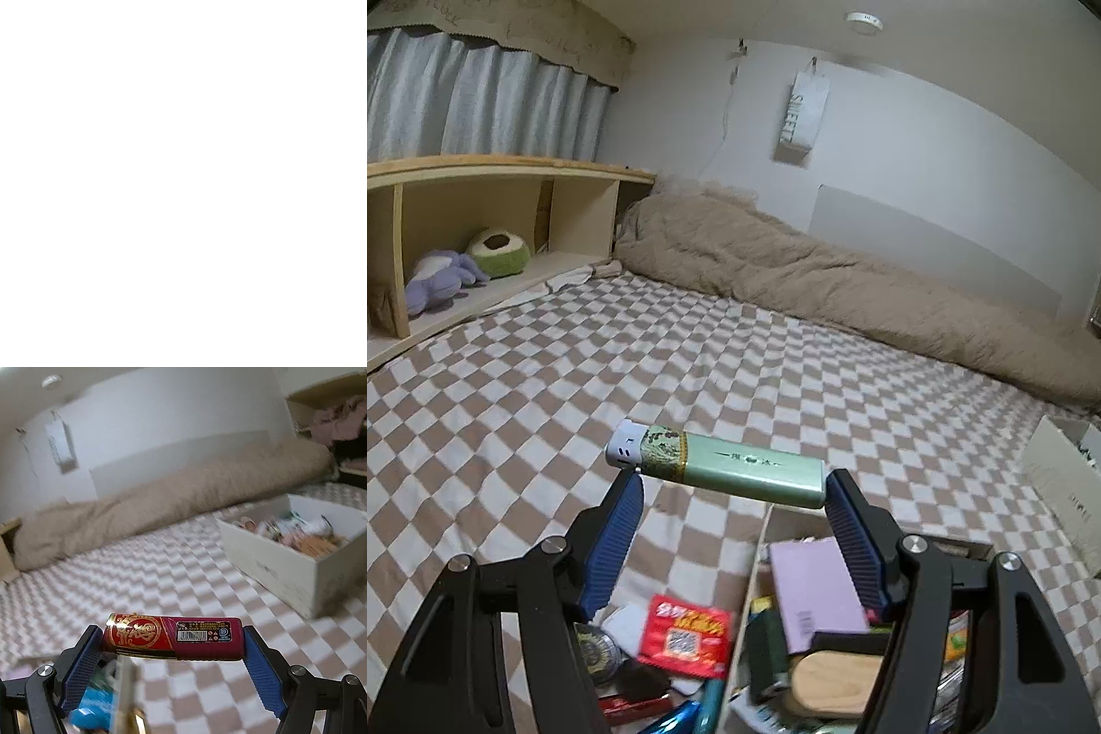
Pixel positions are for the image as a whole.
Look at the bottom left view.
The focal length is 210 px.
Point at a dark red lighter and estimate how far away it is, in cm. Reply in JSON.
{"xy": [173, 638], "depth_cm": 10.6}
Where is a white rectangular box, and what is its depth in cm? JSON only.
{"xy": [298, 560], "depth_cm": 27.1}
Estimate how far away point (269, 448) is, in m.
0.992
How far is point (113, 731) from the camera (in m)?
0.179
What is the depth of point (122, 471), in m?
1.142
